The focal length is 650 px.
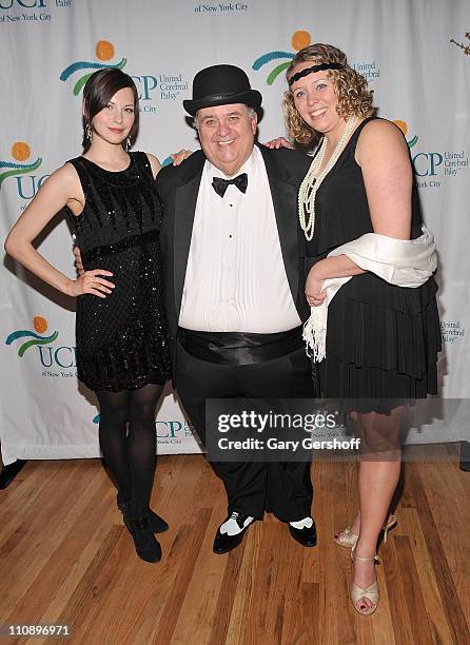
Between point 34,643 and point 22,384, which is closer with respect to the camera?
point 34,643

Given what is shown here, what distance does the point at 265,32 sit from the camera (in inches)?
120

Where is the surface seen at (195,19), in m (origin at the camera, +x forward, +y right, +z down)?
(3.02, -0.18, -1.42)

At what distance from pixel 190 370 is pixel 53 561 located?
998 mm

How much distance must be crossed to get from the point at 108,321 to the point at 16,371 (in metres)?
1.25

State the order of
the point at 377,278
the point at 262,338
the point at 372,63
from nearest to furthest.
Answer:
the point at 377,278 < the point at 262,338 < the point at 372,63

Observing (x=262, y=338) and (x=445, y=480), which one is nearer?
(x=262, y=338)

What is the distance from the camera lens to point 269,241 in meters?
2.42

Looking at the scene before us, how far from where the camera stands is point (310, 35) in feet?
9.96

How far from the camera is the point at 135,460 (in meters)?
2.71

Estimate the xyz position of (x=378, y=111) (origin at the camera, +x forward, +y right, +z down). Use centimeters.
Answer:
(311, 69, -102)

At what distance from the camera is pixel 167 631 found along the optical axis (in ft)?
7.47

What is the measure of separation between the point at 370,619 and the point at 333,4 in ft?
8.60

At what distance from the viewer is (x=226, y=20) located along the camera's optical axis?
302cm

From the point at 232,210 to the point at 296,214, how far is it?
0.78 ft

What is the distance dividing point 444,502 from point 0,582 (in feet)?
6.44

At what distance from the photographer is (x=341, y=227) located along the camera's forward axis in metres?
2.12

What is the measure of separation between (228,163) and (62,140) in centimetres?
123

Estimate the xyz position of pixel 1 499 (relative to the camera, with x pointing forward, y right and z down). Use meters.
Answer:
(3.22, -1.16, 0.88)

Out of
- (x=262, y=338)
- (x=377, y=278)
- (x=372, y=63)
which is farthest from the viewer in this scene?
(x=372, y=63)

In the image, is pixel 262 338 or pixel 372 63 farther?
pixel 372 63

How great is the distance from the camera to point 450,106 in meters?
3.11

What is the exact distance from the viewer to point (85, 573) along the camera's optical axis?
102 inches
